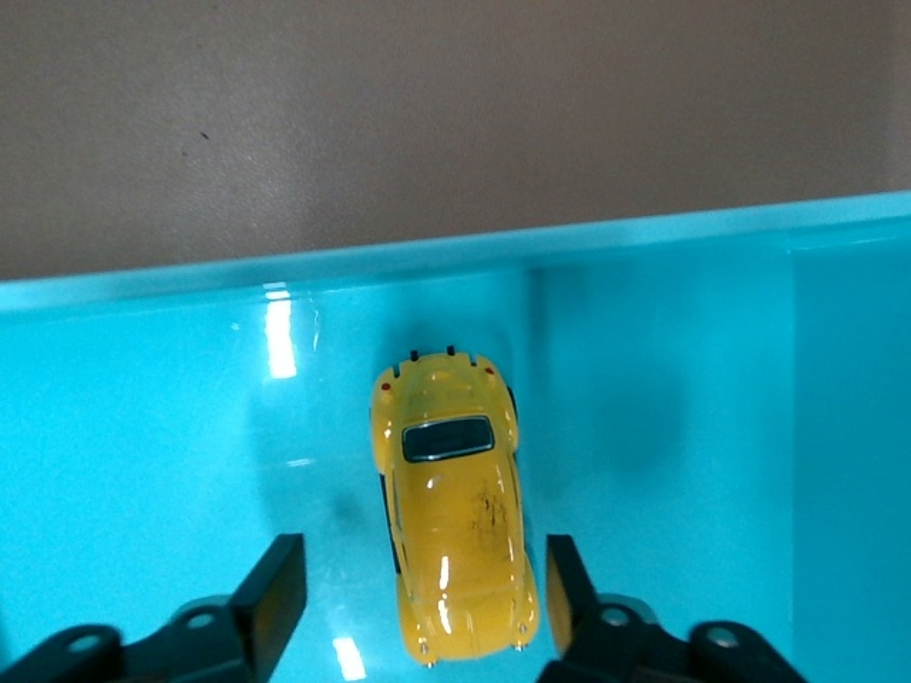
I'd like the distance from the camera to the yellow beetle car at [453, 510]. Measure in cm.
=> It's roughly 14.4 centimeters from the lens.
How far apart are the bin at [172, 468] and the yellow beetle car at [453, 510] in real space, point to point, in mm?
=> approx 97 millimeters
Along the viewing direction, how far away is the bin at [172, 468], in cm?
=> I'd estimate 17.7 centimeters.
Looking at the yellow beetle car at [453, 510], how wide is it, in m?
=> roughly 0.036 meters
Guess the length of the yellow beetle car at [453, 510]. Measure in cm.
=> About 8.4 centimeters.
